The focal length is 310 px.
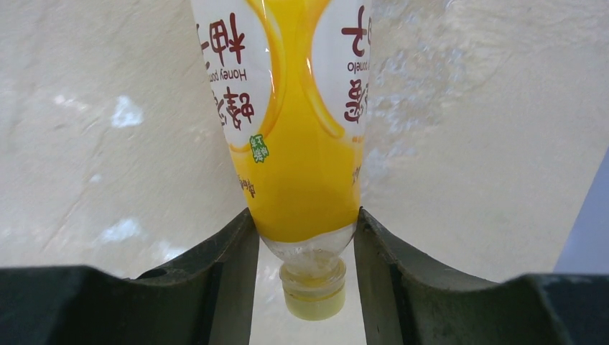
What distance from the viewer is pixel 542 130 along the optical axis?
9.07 inches

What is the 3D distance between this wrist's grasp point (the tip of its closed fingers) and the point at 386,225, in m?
0.09

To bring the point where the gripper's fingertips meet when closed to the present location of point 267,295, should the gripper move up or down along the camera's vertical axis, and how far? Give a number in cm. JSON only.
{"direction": "down", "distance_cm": 5.4}

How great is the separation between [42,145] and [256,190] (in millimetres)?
140

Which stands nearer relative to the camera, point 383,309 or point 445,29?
point 383,309

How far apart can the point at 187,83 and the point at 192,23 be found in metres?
0.03

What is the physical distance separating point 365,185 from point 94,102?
0.17 metres

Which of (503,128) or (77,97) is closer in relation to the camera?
(77,97)

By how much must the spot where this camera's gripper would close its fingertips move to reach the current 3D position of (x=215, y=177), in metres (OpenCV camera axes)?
(-0.056, -0.026, 0.042)

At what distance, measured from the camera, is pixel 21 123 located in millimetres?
166

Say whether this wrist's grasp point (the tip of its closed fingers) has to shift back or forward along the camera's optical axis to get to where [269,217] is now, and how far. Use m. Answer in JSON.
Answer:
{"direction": "back", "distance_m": 0.028}

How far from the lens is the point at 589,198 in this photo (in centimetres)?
25.4

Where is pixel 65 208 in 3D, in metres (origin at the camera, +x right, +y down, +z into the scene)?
(-0.141, 0.018, 0.178)

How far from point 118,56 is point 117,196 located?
0.08 metres

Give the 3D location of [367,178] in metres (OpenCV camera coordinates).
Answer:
(0.038, 0.001, 0.210)

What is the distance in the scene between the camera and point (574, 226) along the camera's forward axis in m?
0.26

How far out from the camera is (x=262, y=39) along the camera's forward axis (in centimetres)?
8.9

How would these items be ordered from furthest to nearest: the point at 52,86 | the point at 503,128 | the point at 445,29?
the point at 503,128, the point at 445,29, the point at 52,86

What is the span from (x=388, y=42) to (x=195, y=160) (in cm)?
14.0

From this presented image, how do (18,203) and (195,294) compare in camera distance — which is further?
(18,203)

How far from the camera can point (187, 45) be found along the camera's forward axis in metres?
0.17

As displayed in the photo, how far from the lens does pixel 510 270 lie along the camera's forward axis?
0.817 feet

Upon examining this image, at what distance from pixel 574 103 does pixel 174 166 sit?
0.29 metres

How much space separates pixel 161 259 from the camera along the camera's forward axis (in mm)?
194

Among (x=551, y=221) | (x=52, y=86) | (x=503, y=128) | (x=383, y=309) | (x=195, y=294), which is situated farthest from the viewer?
(x=551, y=221)

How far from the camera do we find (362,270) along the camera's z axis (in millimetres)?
122

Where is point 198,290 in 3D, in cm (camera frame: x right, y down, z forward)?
(-2.4, 2.4, 6.6)
